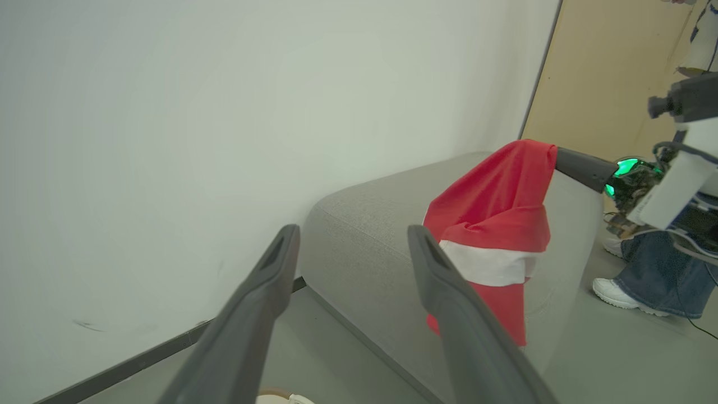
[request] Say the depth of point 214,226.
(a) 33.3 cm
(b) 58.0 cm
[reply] b
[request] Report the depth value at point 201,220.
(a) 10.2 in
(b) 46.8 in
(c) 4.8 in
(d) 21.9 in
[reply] d
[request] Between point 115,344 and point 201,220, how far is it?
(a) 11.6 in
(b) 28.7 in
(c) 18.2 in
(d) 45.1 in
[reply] a
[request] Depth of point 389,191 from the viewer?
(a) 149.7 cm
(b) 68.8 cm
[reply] b
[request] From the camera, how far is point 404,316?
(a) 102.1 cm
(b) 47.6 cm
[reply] b
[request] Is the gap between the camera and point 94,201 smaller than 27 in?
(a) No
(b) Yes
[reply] b
